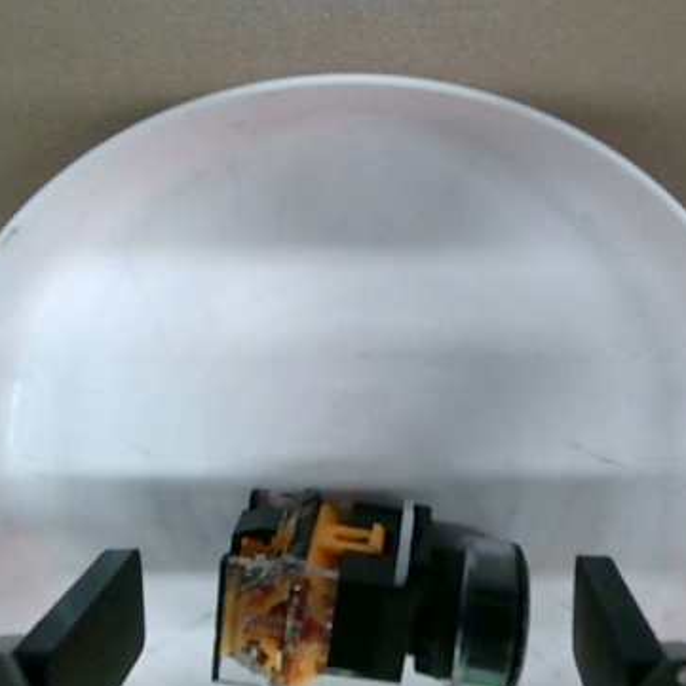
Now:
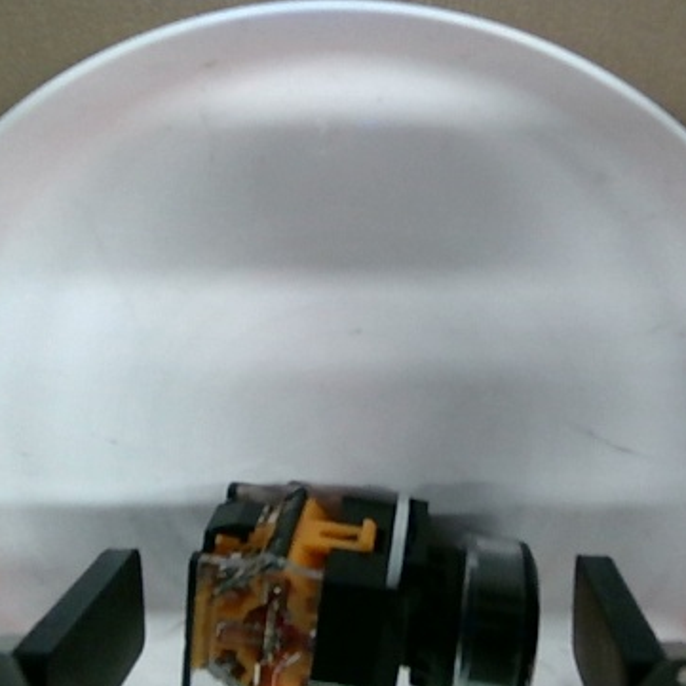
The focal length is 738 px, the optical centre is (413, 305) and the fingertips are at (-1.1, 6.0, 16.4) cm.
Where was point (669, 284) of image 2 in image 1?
[647, 314]
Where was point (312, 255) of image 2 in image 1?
[324, 283]
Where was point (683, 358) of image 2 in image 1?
[660, 381]
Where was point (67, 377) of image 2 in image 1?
[106, 390]
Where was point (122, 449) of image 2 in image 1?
[154, 452]
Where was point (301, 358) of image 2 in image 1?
[312, 368]
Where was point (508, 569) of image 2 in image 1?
[502, 567]
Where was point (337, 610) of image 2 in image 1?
[350, 605]
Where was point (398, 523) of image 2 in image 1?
[404, 528]
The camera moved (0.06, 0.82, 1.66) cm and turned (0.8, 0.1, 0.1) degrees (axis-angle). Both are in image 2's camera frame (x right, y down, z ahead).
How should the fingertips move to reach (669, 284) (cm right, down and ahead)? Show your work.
Match in image 1: (647, 314)
Lens distortion: small
Without the rotation = (647, 314) rotated by (-0.8, -0.1, -0.1) degrees = (646, 324)
Disparity in y = 324 - 284 = 40 px
Pixels from centre = 324 - 305 = 19 px
Depth = (focal length * move down - pixels from centre * move ahead) / disparity = (738 * 0.82 - 19 * 1.66) / 40 = (605.16 - 31.54) / 40 = 573.62 / 40 = 14.3 cm
Right of the camera = (x - centre x) * depth / focal length = (669 - 413) * 14.3 / 738 = 5.0 cm
Down from the camera = (y - centre y) * depth / focal length = (284 - 305) * 14.3 / 738 = -0.4 cm
From the fingertips = (right, down, depth) - fingertips = (5.0, -0.4, 14.3) - (-1.1, 6.0, 16.4) = (6.1, -6.4, -2.1) cm
Is that point where the fingertips would close? no
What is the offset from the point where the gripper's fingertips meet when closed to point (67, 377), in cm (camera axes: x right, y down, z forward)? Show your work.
Match in image 1: (106, 390)
Lens distortion: small
Without the rotation = (106, 390) rotated by (-0.8, -0.1, -0.1) degrees = (104, 401)
Disparity in x = 104 - 67 = 37 px
Pixels from centre = 104 - 413 = -309 px
Depth = (focal length * move right - pixels from centre * move ahead) / disparity = (738 * 0.06 - (-309) * 1.66) / 37 = (44.28 - (-512.94)) / 37 = 557.22 / 37 = 15.1 cm
Right of the camera = (x - centre x) * depth / focal length = (67 - 413) * 15.1 / 738 = -7.1 cm
Down from the camera = (y - centre y) * depth / focal length = (377 - 305) * 15.1 / 738 = 1.5 cm
From the fingertips = (right, down, depth) - fingertips = (-7.1, 1.5, 15.1) - (-1.1, 6.0, 16.4) = (-6.0, -4.5, -1.3) cm
Is that point where the fingertips would close? no
